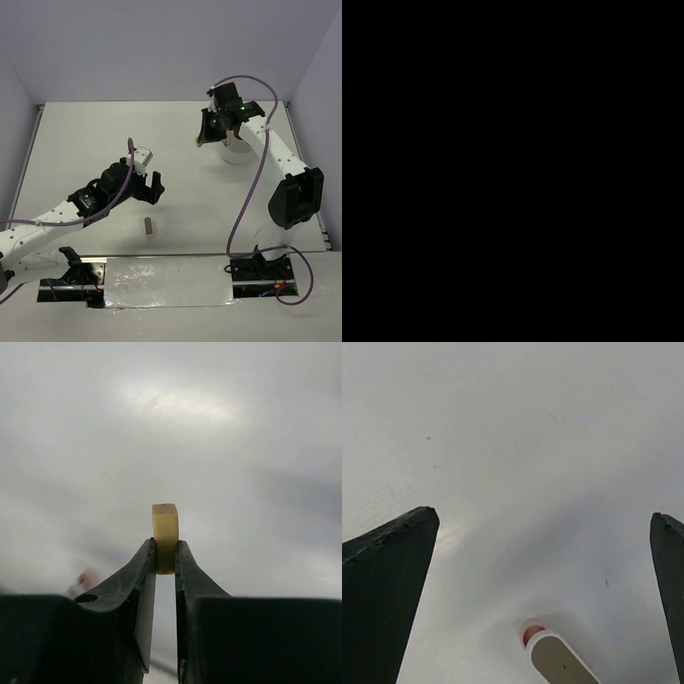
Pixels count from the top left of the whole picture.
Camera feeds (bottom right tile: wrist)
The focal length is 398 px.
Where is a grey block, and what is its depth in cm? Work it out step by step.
Pixel: (562, 670)
Opposite edges: (543, 678), (573, 650)
Size in pixels = √((573 - 543)² + (678 - 650)²) = 41 px
True size ≈ 2.5 cm
Depth = focal length · true size / size in pixels = 398 · 2.5 / 41 = 24.3 cm
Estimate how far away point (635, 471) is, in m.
0.332
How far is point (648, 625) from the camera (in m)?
0.310
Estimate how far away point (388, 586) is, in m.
0.111
